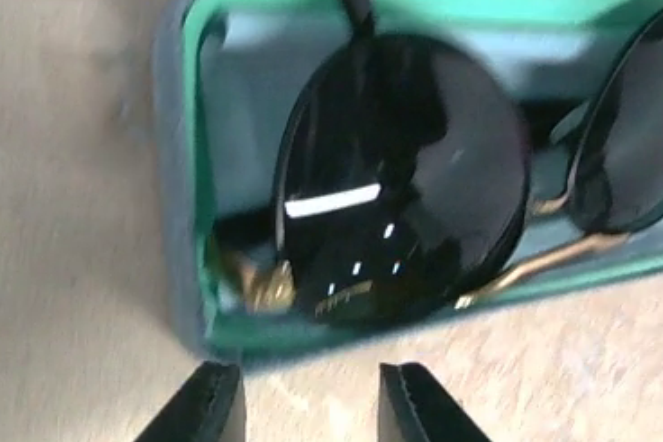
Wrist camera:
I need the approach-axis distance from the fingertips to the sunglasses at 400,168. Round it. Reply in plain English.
3 cm in the pointing direction.
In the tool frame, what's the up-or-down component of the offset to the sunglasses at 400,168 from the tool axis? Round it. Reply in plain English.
Jog 2 cm up.
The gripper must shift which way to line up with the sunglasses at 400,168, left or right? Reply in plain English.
It's right for the sunglasses at 400,168.
